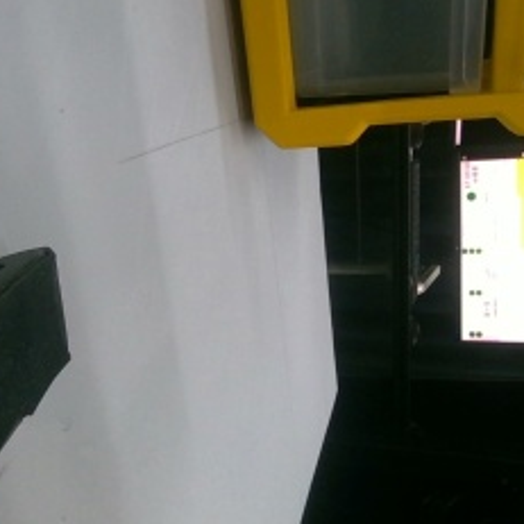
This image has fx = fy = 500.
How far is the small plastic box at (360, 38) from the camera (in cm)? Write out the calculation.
Actual size ≈ 7.7 cm
Edges: (293, 38), (482, 38)
Apparent size = 482 - 293 = 189 px
Distance = focal length × actual size / apparent size = 500 × 7.7 / 189 = 20.4 cm
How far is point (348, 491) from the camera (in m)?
1.271
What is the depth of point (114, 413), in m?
0.139
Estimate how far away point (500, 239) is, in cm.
159.4
